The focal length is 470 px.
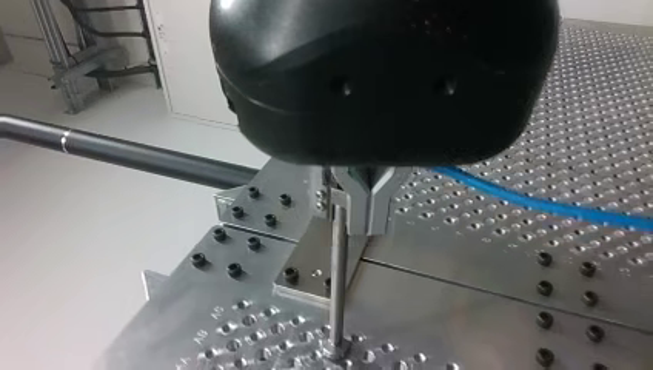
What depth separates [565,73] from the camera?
64.5 cm

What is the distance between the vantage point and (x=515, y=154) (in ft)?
1.56

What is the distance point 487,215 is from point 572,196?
0.289 feet

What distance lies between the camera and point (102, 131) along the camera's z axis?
1.84 m

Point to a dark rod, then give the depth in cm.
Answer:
(156, 159), 51.3 cm

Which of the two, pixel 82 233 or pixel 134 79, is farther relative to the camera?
pixel 134 79

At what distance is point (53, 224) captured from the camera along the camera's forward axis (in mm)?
1445

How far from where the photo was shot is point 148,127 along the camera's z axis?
73.63 inches

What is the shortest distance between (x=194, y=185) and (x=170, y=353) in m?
1.36

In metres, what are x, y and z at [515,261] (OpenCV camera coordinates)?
(0.139, 0.047, 0.354)

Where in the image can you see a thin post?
(336, 278)

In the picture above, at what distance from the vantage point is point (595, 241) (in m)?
0.37

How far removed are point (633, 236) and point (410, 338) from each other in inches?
8.58

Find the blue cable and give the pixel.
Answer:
[541,205]

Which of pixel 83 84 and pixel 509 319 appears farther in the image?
pixel 83 84

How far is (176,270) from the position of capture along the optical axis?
1.120 feet

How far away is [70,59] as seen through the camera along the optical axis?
1890 millimetres

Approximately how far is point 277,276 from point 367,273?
2.56 inches

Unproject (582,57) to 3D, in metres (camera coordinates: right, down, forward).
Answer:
(0.370, -0.209, 0.692)

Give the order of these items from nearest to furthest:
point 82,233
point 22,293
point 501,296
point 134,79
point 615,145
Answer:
point 501,296 → point 615,145 → point 22,293 → point 82,233 → point 134,79
